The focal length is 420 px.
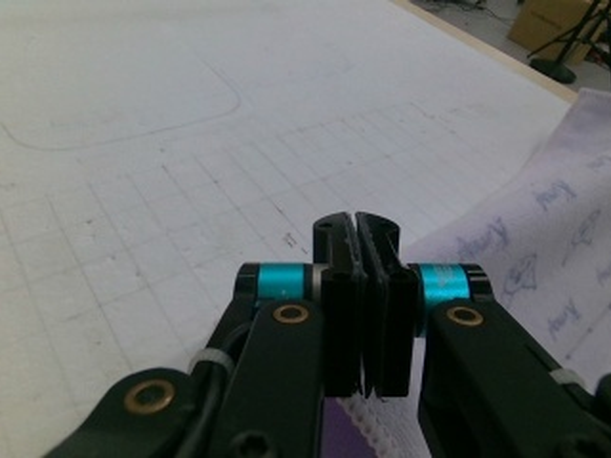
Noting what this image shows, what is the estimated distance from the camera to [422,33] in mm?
485

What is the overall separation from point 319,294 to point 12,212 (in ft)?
0.574

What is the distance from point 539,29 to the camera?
2.490 m

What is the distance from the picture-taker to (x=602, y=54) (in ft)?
8.622

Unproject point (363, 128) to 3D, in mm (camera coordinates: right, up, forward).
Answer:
(43, 73, 303)

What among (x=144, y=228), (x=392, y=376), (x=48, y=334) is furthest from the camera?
(x=144, y=228)

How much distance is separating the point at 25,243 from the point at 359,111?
0.236 meters

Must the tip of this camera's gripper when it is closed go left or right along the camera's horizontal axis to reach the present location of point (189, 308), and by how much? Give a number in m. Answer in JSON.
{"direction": "left", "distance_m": 0.060}

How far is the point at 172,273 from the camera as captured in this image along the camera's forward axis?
18.5 centimetres

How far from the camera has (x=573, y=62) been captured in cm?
248.0

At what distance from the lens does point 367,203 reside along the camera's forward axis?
0.803 ft

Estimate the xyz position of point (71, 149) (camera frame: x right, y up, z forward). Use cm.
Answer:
(-12.8, 4.3, 22.7)

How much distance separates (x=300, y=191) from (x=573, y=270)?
15.0 centimetres

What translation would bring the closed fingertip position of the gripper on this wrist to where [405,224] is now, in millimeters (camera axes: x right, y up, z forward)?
(47, 10, 125)

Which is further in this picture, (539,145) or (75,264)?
(539,145)

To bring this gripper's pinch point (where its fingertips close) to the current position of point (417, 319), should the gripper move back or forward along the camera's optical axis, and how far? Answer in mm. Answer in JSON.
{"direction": "back", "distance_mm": 32}

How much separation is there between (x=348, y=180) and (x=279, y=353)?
20.3cm

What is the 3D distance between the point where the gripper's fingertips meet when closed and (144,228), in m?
0.123

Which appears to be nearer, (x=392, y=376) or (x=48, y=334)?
(x=392, y=376)

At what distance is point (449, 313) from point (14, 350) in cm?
15.3

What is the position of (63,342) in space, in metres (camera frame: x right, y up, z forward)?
(-0.090, -0.042, 0.154)

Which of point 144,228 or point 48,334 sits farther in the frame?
point 144,228

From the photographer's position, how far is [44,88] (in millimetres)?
261

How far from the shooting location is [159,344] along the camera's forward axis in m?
0.161

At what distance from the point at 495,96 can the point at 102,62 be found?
1.129ft

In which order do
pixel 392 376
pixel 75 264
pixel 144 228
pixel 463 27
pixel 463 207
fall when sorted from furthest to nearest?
1. pixel 463 27
2. pixel 463 207
3. pixel 144 228
4. pixel 75 264
5. pixel 392 376

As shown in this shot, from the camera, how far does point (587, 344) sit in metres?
0.196
